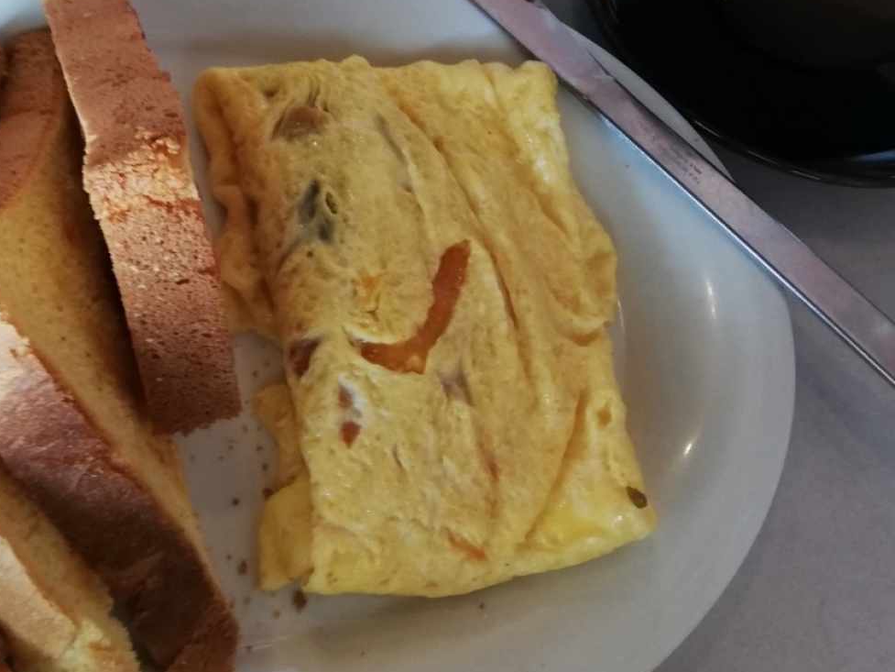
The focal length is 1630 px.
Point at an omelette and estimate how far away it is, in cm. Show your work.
Location: (420, 324)
Edges: (345, 62), (496, 583)
Size in pixels = sqrt((496 - 345)^2 + (583 - 62)^2) = 542 px
Actual size: about 11.9 cm
Depth = focal length * actual size / size in pixels = 1630 * 11.9 / 542 = 35.8 cm
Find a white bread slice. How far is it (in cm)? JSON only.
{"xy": [64, 373], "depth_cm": 32.0}
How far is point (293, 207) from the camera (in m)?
0.366
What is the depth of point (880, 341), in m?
0.362
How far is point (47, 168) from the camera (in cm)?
34.7
